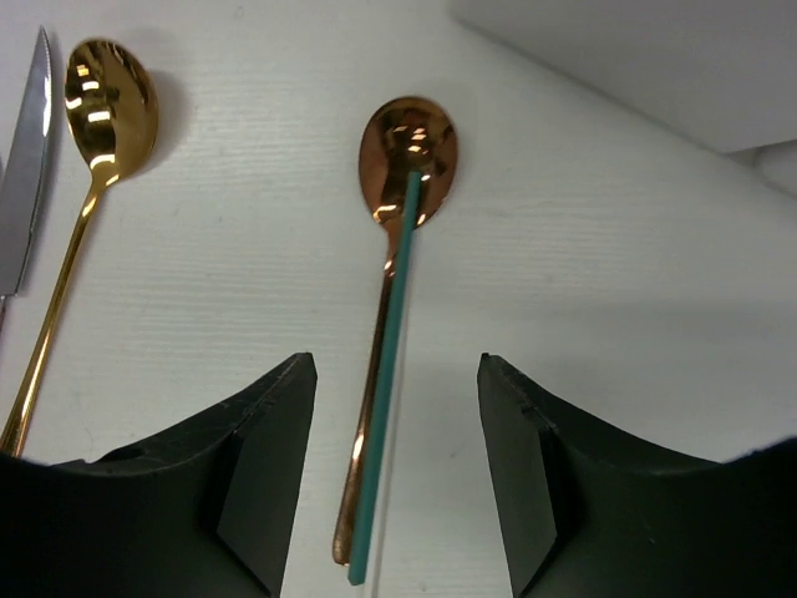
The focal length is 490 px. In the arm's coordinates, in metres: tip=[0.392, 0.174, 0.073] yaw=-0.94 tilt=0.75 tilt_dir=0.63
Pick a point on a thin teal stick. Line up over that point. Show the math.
Thin teal stick: pixel (389, 374)
Where the gripper would land: (396, 329)
Gap right in the image ≈ -0.004 m
Gap up in the image ≈ -0.021 m
Image right, in the arm's axes = (cos(yaw), sin(yaw)) = (cos(-0.94), sin(-0.94)) = (0.590, -0.808)
Image up, in the arm's axes = (-sin(yaw), cos(yaw)) = (0.808, 0.590)
Move = gap right · image right + gap up · image up = -0.004 · (0.590, -0.808) + (-0.021) · (0.808, 0.590) = (-0.019, -0.009) m
New position = tip + move = (0.392, 0.174) + (-0.019, -0.009) = (0.373, 0.165) m
Distance to move = √((-0.019)² + (-0.009)²) = 0.021 m
Lined up before moving (within 0.02 m)? 0.021 ≥ 0.02, so no
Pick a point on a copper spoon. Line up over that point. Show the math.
Copper spoon: pixel (411, 150)
Where the gripper would land: (396, 329)
Gap right in the image ≈ 0.006 m
Gap up in the image ≈ 0.072 m
Image right, in the arm's axes = (cos(yaw), sin(yaw)) = (cos(-0.94), sin(-0.94)) = (0.590, -0.808)
Image up, in the arm's axes = (-sin(yaw), cos(yaw)) = (0.808, 0.590)
Move = gap right · image right + gap up · image up = 0.006 · (0.590, -0.808) + 0.072 · (0.808, 0.590) = (0.062, 0.038) m
New position = tip + move = (0.392, 0.174) + (0.062, 0.038) = (0.454, 0.212) m
Distance to move = √(0.062² + 0.038²) = 0.073 m
Lined up before moving (within 0.02 m)? 0.073 ≥ 0.02, so no
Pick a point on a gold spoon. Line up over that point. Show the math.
Gold spoon: pixel (110, 106)
Where the gripper would land: (396, 329)
Gap right in the image ≈ -0.108 m
Gap up in the image ≈ 0.089 m
Image right, in the arm's axes = (cos(yaw), sin(yaw)) = (cos(-0.94), sin(-0.94)) = (0.590, -0.808)
Image up, in the arm's axes = (-sin(yaw), cos(yaw)) = (0.808, 0.590)
Move = gap right · image right + gap up · image up = -0.108 · (0.590, -0.808) + 0.089 · (0.808, 0.590) = (0.008, 0.140) m
New position = tip + move = (0.392, 0.174) + (0.008, 0.140) = (0.400, 0.314) m
Distance to move = √(0.008² + 0.140²) = 0.140 m
Lined up before moving (within 0.02 m)? 0.140 ≥ 0.02, so no
